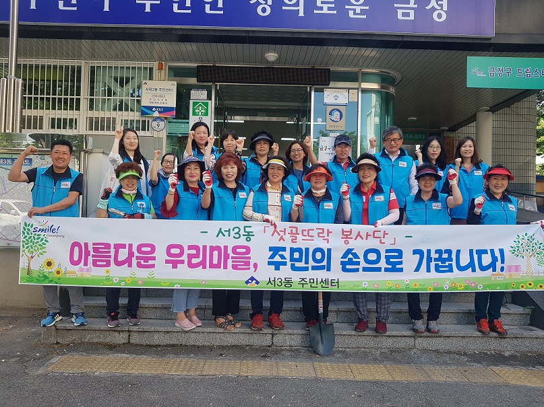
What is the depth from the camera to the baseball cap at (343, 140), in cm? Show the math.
Edge pixels: (334, 140), (351, 140)
True span across the line of sight ≈ 16.5 cm
Span in pixels = 351 - 334 = 17 px
Focal length ≈ 410 px
Depth = focal length · true span / span in pixels = 410 · 16.5 / 17 = 397.9 cm
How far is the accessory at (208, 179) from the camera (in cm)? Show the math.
Edge pixels: (206, 170), (209, 187)
True span across the line of sight ≈ 16.1 cm
Span in pixels = √((209 - 206)² + (187 - 170)²) = 17 px
Depth = focal length · true span / span in pixels = 410 · 16.1 / 17 = 388.3 cm
